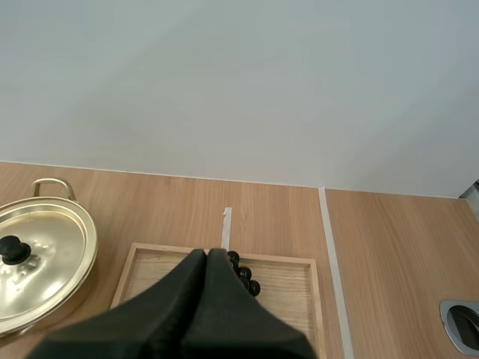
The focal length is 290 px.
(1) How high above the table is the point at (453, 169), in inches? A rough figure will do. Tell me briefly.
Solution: The point at (453, 169) is 3 inches above the table.
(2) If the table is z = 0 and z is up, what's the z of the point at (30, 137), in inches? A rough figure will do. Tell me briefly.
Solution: Measured up from the table, the point at (30, 137) is at 3 inches.
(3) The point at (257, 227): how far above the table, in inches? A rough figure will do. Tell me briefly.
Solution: Measured up from the table, the point at (257, 227) is at 0 inches.
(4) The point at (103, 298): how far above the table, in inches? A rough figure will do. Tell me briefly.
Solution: Relative to the table, the height of the point at (103, 298) is 0 inches.
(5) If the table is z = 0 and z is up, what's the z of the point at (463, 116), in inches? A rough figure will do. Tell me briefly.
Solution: The point at (463, 116) is 7 inches above the table.
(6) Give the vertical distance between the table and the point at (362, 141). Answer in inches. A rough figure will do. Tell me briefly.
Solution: Measured up from the table, the point at (362, 141) is at 5 inches.
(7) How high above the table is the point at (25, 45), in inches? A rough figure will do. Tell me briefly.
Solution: Measured up from the table, the point at (25, 45) is at 9 inches.
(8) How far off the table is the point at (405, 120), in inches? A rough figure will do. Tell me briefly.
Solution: Relative to the table, the height of the point at (405, 120) is 6 inches.
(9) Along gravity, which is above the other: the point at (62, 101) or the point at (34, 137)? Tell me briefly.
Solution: Of the point at (62, 101) and the point at (34, 137), the point at (62, 101) is higher.
